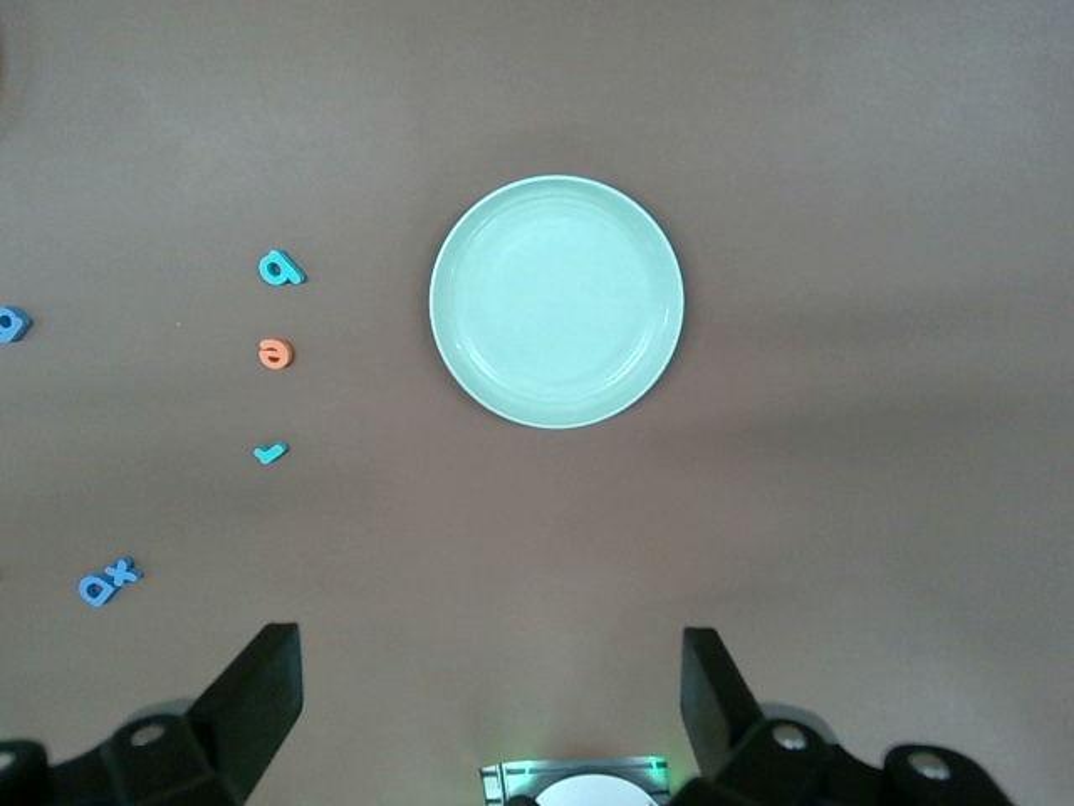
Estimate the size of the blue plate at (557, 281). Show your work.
Actual size ~ 19.7 cm
Edges: (430, 302), (682, 302)
Apparent size = 682 - 430 = 252 px
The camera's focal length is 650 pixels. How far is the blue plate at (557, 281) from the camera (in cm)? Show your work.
Distance = focal length * actual size / apparent size = 650 * 19.7 / 252 = 50.8 cm
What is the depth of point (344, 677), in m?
0.65
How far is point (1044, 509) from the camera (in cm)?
57.4
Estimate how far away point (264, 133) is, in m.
0.50
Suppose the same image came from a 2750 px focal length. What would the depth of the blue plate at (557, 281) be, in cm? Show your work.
Distance = focal length * actual size / apparent size = 2750 * 19.7 / 252 = 215.0 cm
